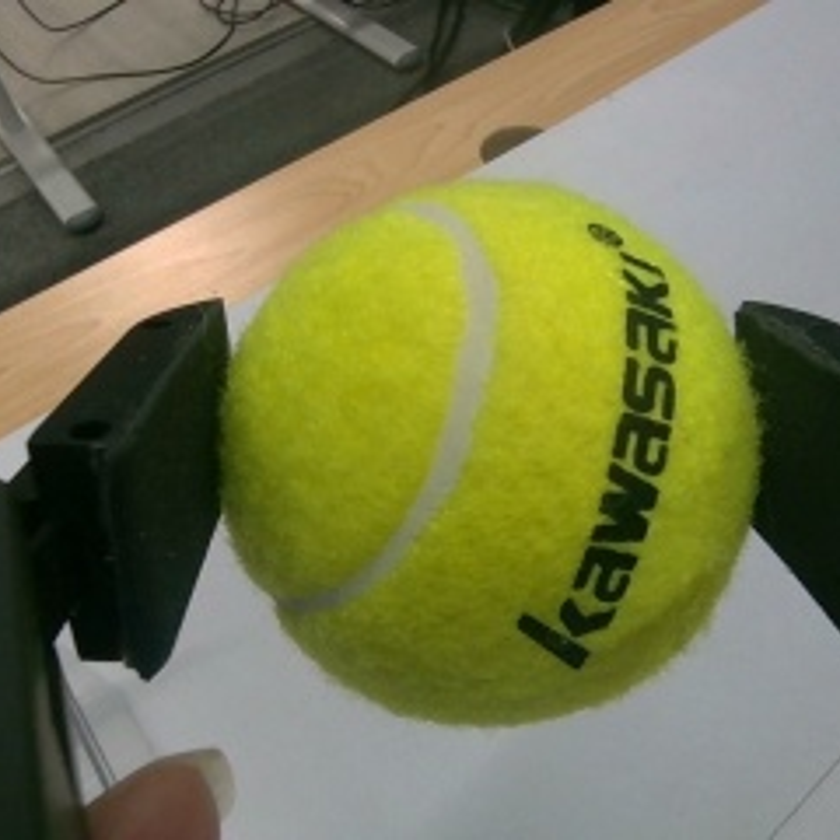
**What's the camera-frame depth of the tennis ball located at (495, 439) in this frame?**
8.1 cm

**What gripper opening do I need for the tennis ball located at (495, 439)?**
6.7 cm

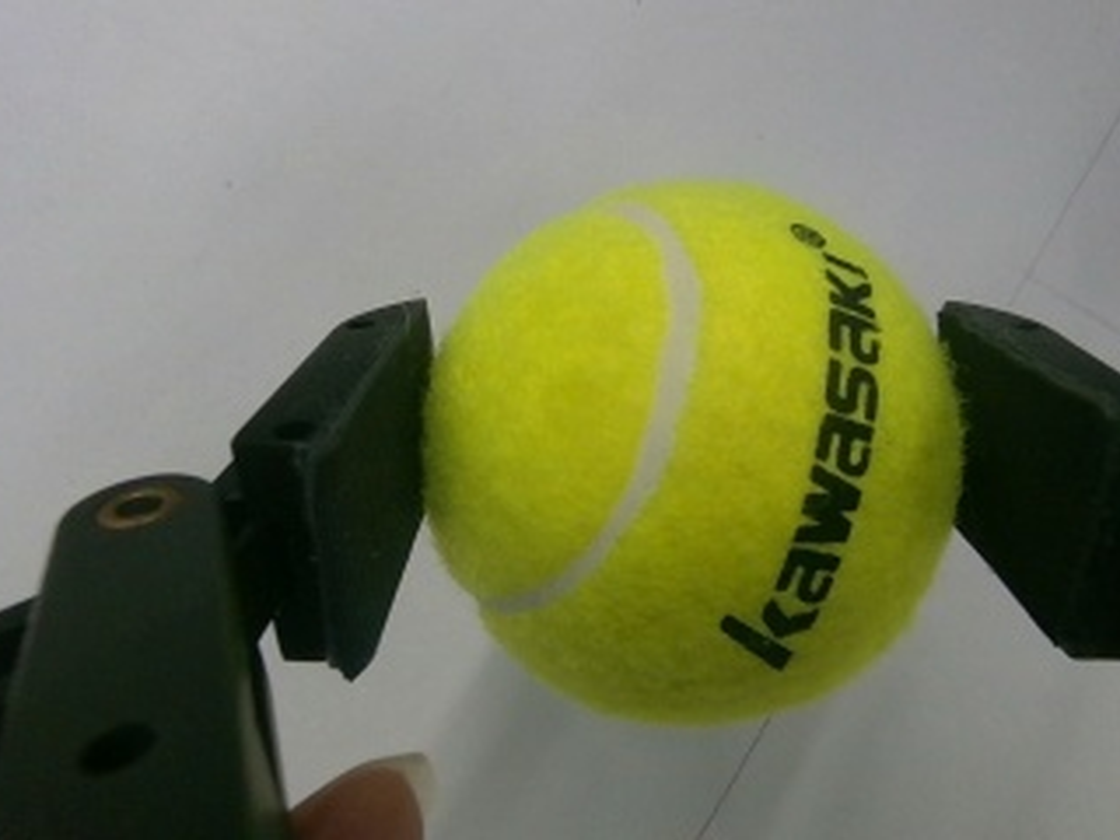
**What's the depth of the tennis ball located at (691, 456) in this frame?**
8.1 cm

